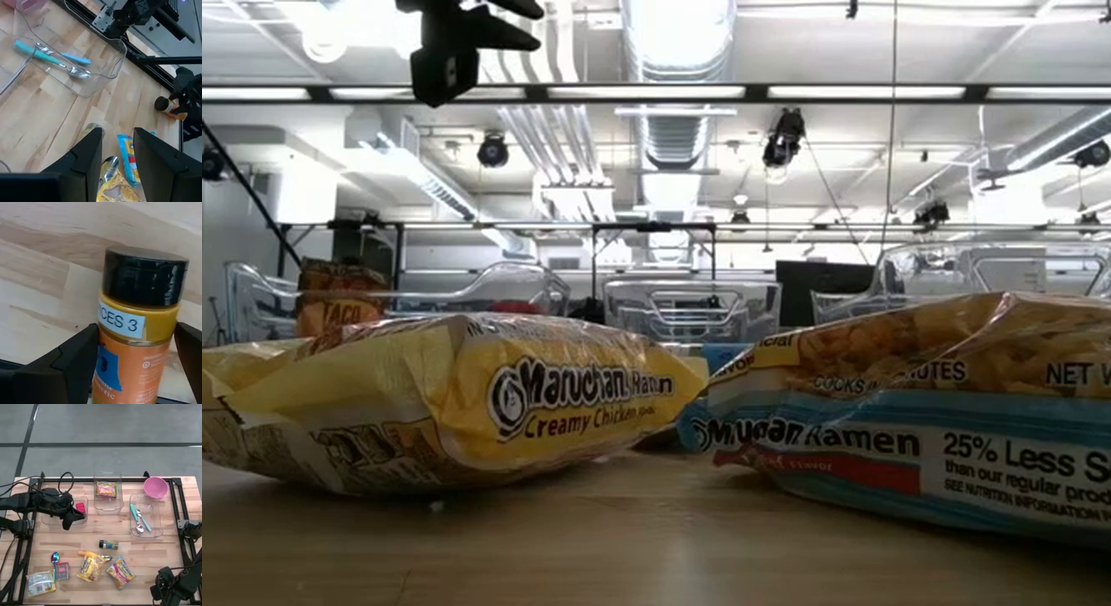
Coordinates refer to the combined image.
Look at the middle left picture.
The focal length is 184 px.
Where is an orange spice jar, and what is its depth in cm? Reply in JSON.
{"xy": [138, 314], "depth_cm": 8.7}
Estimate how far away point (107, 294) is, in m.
0.093
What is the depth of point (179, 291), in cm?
9.3
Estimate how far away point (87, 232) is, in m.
0.113
